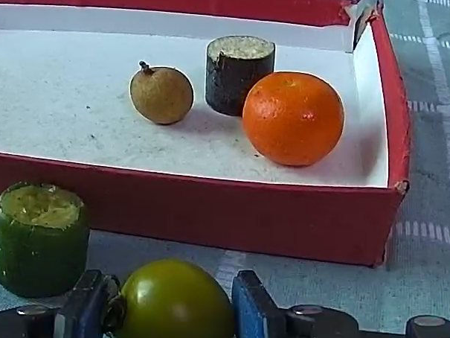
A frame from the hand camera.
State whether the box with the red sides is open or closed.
Open at the top

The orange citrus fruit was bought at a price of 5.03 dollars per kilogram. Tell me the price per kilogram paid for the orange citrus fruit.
The orange citrus fruit cost 5.03 dollars per kilogram.

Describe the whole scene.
A shallow box with red sides and a white interior sits on a patterned bluish-grey cloth, holding a small round brown fruit, a dark-skinned cut cylinder and an orange citrus fruit. In front of the box, a greenish round fruit like a tomato is between the gripper's fingers, and a green cut cylinder of vegetable stands to its left.

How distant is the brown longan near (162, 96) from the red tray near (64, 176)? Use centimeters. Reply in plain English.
About 8.3 cm.

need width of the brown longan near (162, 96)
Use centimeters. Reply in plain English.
3.1 cm wide.

